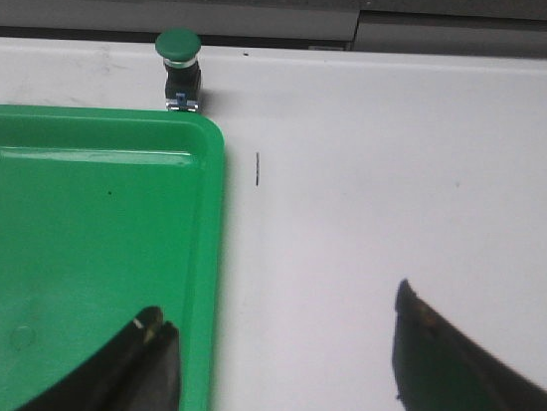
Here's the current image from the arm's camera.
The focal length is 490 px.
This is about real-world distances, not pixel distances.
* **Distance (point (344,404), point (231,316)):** 10 cm
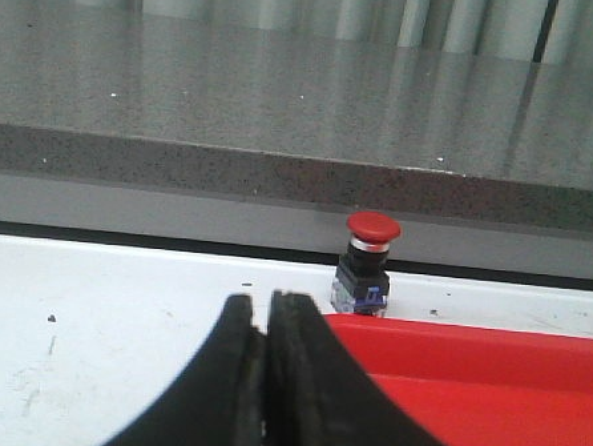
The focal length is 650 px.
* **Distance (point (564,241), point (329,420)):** 53 cm
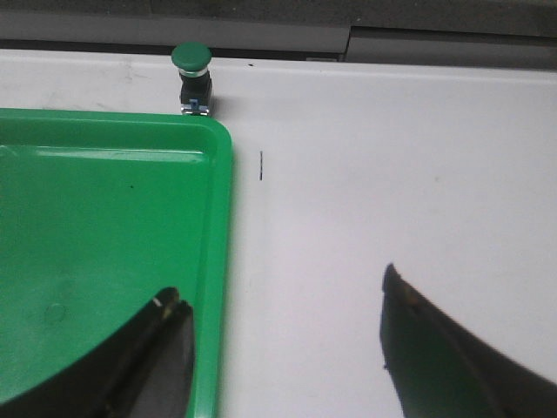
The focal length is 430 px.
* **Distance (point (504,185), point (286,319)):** 27 cm
